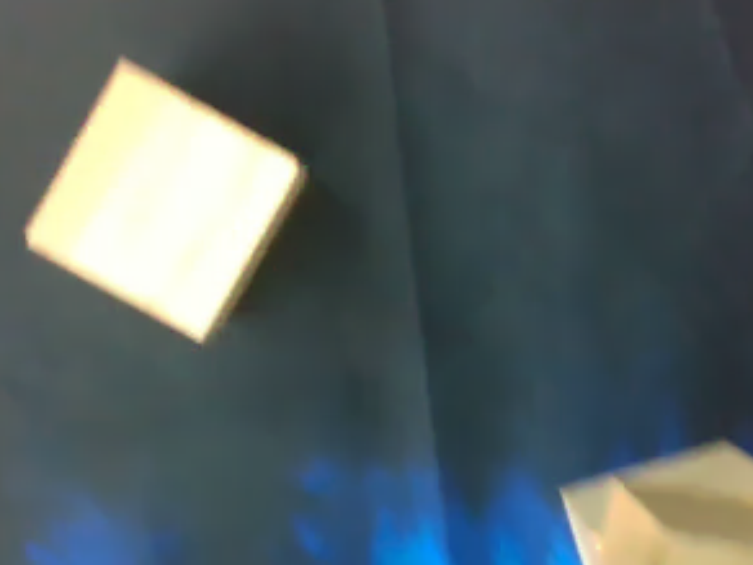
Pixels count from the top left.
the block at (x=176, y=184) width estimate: 2.5 inches
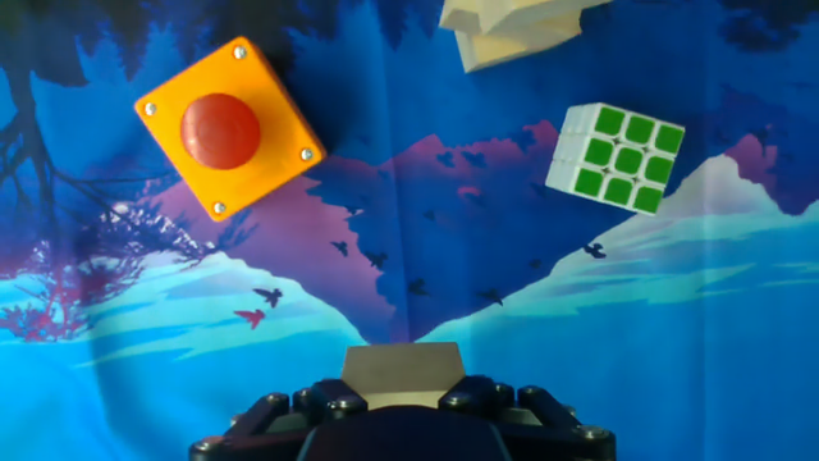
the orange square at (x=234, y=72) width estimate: 2.9 inches
